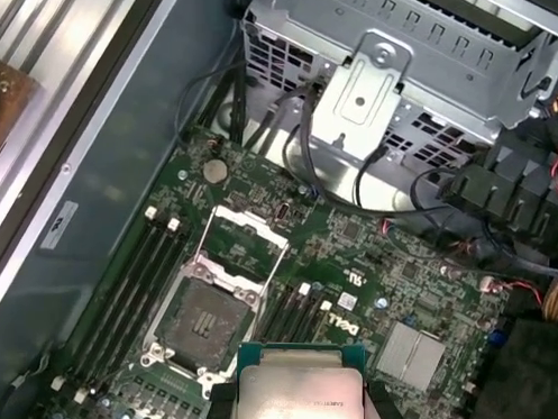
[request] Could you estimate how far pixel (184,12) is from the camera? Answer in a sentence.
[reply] Seen from the camera, pixel (184,12) lies at a depth of 26.2 cm.
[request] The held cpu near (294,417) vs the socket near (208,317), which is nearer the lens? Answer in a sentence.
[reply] Depth-wise, of the held cpu near (294,417) and the socket near (208,317), the nearer is the held cpu.
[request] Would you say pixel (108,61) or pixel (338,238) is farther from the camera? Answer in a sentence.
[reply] Between pixel (108,61) and pixel (338,238), the one lying at greater depth is pixel (338,238).
